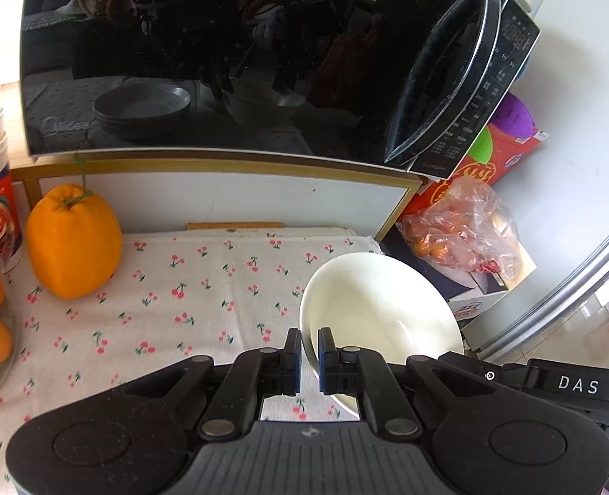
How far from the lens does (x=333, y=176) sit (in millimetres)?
366

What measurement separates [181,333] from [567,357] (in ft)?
5.133

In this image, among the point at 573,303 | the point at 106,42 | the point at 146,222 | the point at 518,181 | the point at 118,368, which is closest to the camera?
the point at 106,42

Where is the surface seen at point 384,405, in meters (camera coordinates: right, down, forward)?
(0.019, 0.037, 0.065)

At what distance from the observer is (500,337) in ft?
2.146

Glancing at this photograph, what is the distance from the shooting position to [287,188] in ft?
1.174

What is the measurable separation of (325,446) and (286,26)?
0.234 metres

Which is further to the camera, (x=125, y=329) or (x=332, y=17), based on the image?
(x=125, y=329)

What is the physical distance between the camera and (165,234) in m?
0.313

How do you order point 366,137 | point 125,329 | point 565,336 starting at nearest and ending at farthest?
1. point 125,329
2. point 366,137
3. point 565,336

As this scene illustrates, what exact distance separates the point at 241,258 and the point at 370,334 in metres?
0.178

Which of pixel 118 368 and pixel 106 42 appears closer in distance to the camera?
pixel 106 42

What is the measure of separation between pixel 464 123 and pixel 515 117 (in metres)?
0.109

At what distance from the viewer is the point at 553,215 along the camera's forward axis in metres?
0.524

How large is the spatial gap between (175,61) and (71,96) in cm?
8.0

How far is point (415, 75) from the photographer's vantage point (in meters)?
0.237

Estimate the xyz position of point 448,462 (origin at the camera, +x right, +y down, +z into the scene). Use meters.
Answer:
(0.027, 0.040, 0.043)

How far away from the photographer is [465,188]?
21.02 inches

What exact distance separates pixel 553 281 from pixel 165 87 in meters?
0.764

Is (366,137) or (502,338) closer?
(366,137)

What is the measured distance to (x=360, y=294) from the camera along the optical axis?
204 millimetres

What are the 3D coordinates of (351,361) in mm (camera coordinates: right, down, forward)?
(17, 41, 105)

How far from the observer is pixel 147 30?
14.4 cm
